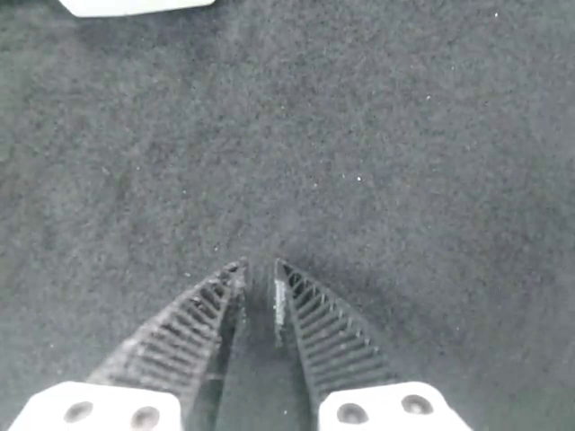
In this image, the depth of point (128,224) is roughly 13 cm.
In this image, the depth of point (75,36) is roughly 14 cm.
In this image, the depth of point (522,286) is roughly 15 cm.
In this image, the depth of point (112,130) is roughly 13 cm.
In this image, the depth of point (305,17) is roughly 15 cm.
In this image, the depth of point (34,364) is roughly 13 cm.
